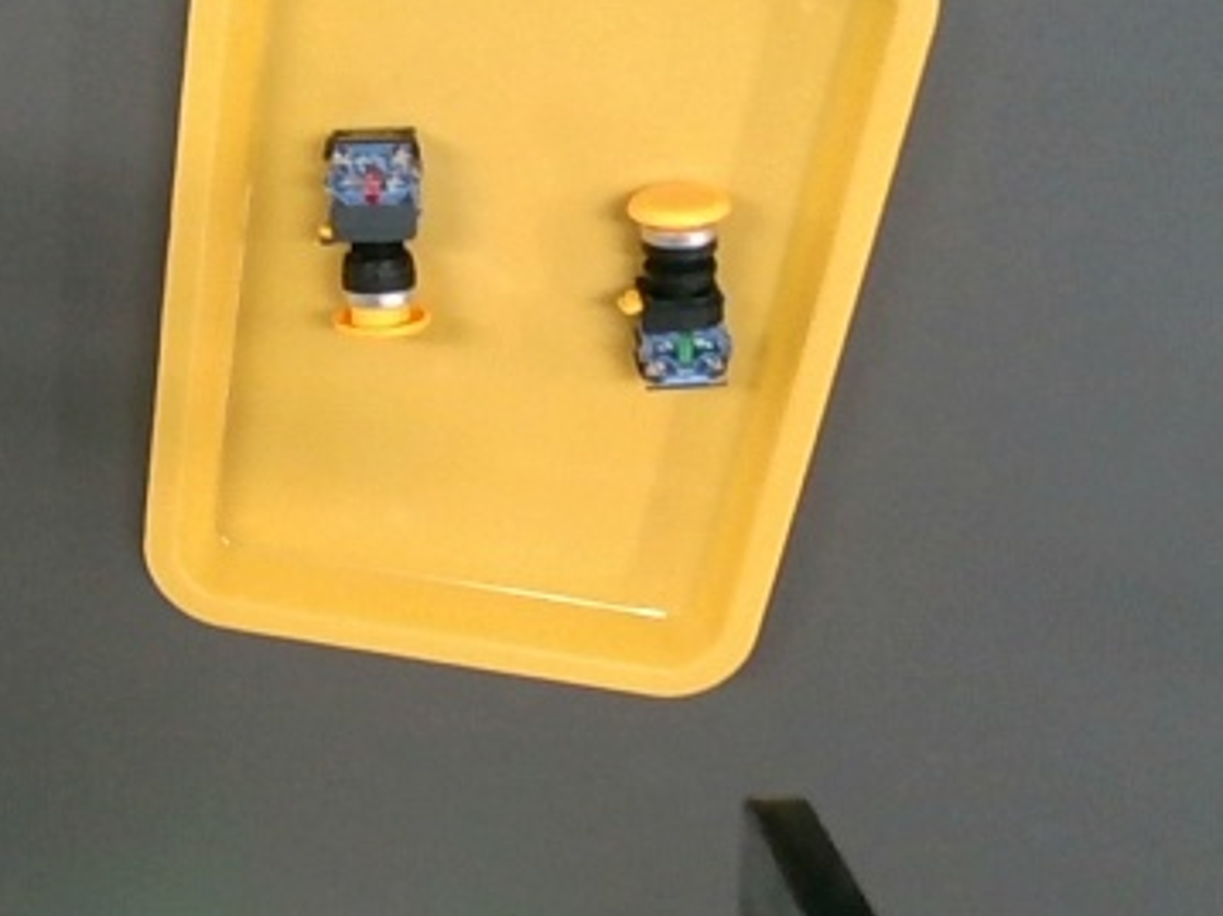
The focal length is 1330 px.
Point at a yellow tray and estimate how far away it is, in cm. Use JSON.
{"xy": [469, 493], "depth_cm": 57.8}
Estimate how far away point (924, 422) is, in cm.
55.5
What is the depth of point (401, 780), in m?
0.637
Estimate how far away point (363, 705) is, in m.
0.622
